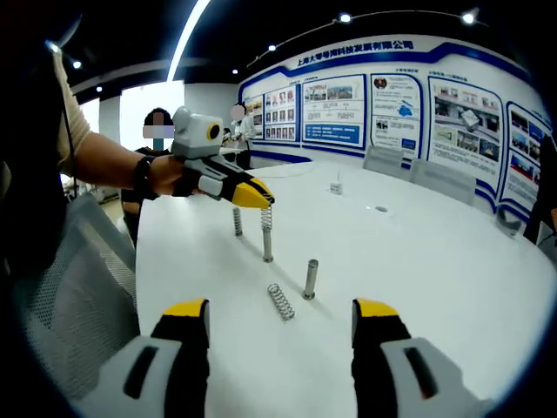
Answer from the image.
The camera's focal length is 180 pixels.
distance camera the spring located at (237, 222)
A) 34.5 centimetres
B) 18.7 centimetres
A
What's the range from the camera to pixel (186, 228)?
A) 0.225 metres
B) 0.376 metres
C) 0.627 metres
B
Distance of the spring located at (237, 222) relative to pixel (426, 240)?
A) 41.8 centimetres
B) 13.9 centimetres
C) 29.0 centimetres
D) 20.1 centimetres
A
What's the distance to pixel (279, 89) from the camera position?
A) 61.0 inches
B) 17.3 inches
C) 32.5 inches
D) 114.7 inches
D
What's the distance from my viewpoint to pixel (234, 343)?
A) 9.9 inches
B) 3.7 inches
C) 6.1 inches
C
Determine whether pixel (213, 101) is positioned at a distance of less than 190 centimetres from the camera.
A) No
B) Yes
A
